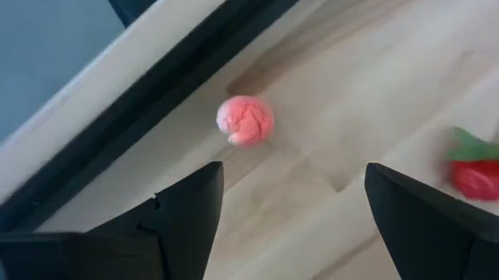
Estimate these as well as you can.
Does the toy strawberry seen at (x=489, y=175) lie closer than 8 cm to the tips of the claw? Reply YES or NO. NO.
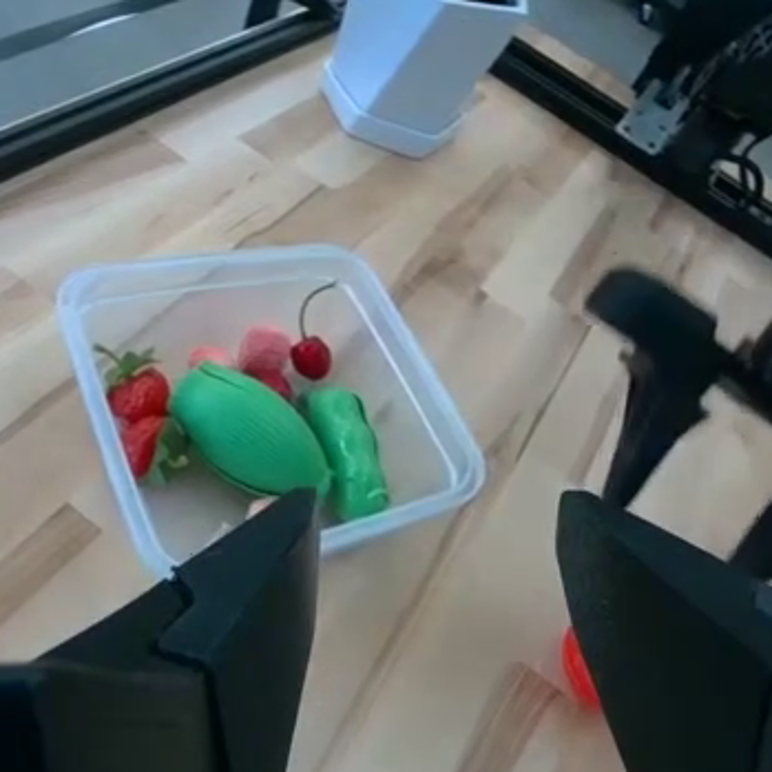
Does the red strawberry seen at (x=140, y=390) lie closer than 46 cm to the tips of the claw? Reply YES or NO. YES.
